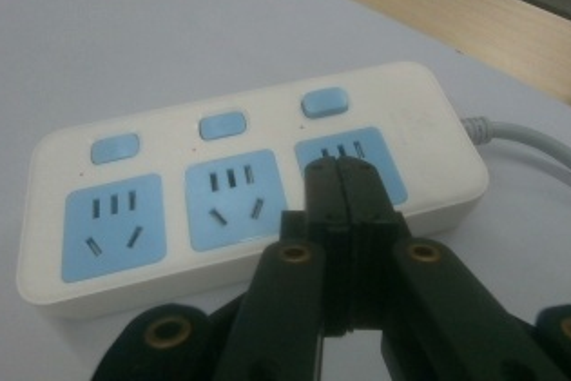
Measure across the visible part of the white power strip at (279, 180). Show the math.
Physical size ~ 16.6 cm
Endpoints: (22, 234), (467, 141)
Size in the image = sqrt((467 - 22)**2 + (234 - 141)**2) = 455 px
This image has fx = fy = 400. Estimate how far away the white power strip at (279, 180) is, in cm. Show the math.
Depth = focal length * physical size / size in the image = 400 * 16.6 / 455 = 14.6 cm
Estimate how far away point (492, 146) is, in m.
0.188
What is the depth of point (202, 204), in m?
0.140
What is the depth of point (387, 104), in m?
0.163
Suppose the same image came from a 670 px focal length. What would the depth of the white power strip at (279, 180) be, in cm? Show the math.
Depth = focal length * physical size / size in the image = 670 * 16.6 / 455 = 24.4 cm
